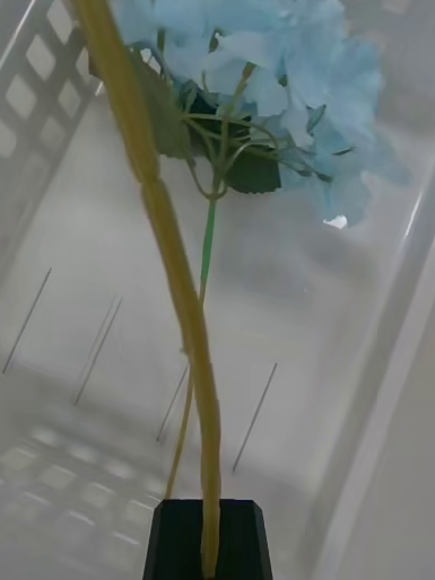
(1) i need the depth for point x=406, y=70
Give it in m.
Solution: About 0.291 m from the camera.
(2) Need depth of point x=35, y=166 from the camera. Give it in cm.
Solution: It's roughly 28.1 cm from the lens.
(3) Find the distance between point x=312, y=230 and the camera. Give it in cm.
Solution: Looks like 29.8 cm.
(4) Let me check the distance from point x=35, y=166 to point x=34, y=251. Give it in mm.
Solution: roughly 55 mm
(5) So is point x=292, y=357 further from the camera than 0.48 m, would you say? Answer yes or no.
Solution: no
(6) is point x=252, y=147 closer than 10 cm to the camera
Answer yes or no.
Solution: no
